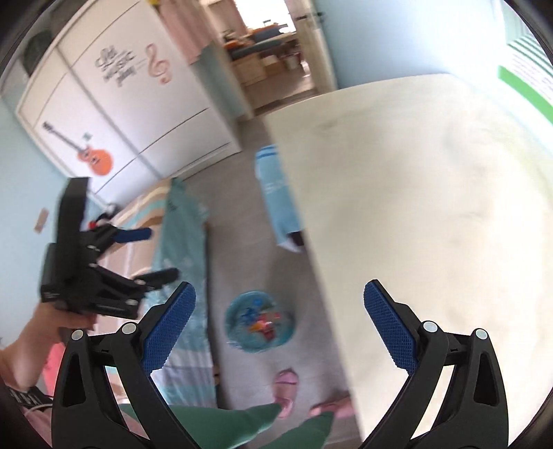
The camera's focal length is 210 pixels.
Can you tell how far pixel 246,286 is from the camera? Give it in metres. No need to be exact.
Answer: Maybe 1.08 m.
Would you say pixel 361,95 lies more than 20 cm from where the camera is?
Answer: yes
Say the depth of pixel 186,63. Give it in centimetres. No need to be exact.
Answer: I'd estimate 110 cm.
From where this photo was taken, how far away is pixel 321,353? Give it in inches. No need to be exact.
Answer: Roughly 31 in.
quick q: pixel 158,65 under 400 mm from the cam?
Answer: no
